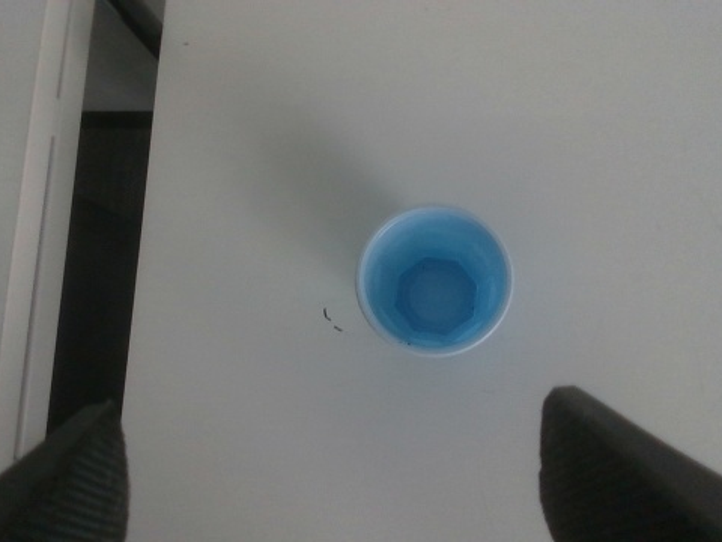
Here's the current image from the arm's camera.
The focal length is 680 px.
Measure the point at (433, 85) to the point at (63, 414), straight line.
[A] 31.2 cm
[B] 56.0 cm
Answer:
[A]
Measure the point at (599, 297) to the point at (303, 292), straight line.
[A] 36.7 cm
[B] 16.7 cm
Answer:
[B]
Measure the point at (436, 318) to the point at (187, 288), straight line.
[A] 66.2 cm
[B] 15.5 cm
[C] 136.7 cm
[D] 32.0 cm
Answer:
[B]
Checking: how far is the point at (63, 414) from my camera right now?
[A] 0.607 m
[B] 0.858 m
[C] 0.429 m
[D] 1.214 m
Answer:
[C]
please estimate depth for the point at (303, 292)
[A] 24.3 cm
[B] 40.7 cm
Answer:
[B]
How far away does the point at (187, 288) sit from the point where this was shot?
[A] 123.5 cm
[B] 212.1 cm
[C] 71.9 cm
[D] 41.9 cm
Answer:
[D]
